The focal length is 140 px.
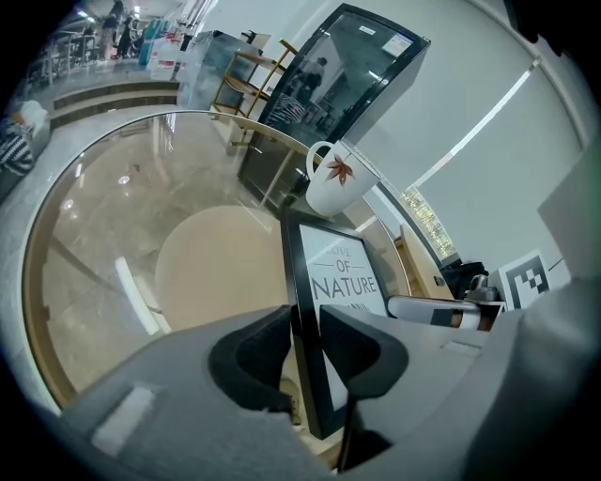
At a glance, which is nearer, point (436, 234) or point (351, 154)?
point (351, 154)

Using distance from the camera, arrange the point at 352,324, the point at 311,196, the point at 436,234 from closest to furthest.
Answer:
the point at 352,324 < the point at 311,196 < the point at 436,234

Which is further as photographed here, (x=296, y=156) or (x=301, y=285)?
(x=296, y=156)

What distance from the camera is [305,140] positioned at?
20.27 inches

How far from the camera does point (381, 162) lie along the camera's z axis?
0.942 m

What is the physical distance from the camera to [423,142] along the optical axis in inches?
28.11

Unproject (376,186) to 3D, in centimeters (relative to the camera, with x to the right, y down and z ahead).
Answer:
(62.3, -44.2, 111.3)

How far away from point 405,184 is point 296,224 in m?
1.181

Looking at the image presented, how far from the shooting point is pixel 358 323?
70 mm

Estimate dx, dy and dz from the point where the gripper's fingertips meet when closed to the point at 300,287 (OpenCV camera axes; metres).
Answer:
(-0.011, -0.012, 0.003)

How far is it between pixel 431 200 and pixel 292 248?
1.270m

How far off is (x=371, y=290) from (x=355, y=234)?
7.3 cm

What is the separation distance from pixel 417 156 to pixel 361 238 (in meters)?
1.124

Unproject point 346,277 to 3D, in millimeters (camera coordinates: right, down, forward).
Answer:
(45, 42, 142)

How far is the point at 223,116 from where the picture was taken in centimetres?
23.8

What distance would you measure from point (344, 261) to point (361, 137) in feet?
2.706

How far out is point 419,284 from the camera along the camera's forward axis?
1.182 ft

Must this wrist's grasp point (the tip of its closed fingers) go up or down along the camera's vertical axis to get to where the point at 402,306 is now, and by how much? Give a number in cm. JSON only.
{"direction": "down", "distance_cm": 2.6}

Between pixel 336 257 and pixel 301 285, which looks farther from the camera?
pixel 336 257

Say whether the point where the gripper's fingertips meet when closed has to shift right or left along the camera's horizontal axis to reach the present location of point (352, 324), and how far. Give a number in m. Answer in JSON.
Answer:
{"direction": "right", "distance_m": 0.019}

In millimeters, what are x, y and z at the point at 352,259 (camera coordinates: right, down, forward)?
(55, 25, 156)

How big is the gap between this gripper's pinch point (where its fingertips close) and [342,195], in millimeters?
134

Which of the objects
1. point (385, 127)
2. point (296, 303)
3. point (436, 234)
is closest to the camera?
point (296, 303)

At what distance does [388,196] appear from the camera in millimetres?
1097

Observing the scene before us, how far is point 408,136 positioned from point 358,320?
4.114 ft

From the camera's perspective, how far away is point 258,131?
31.4cm

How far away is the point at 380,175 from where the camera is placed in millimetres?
996
